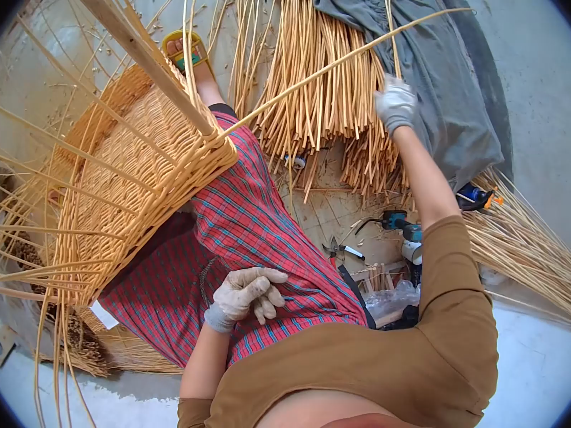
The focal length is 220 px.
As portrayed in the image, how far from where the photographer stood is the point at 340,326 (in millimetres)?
269

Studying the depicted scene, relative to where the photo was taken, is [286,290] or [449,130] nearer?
[286,290]

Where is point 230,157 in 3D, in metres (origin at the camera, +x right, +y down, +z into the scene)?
(-0.080, -0.082, 0.307)

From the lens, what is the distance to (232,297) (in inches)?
13.08

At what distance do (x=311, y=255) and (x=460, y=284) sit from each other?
0.266m

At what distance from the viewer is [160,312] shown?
400mm

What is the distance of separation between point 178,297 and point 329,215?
55.1 cm

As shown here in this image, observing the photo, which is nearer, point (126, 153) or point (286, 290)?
point (286, 290)

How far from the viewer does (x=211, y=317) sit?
336 millimetres

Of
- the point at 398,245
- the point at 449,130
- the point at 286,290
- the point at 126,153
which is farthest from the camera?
the point at 398,245

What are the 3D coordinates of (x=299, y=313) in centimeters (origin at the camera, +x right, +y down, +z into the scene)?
(2.7, 18.7, 38.5)

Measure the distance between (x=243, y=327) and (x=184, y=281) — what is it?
19.1 centimetres

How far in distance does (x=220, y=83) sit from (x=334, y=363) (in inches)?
29.59

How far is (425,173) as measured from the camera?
0.338m

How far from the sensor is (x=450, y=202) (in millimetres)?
298

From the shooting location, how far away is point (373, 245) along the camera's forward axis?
82.8 cm

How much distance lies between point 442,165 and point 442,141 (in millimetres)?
108

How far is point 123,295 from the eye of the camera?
0.365 meters

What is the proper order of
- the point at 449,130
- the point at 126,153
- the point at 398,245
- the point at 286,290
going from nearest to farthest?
the point at 286,290
the point at 126,153
the point at 449,130
the point at 398,245

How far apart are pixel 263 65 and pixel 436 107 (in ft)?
1.874

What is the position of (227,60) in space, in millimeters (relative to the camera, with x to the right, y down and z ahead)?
(-191, -499, 572)

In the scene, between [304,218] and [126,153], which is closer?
[126,153]

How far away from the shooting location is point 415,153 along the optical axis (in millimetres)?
359
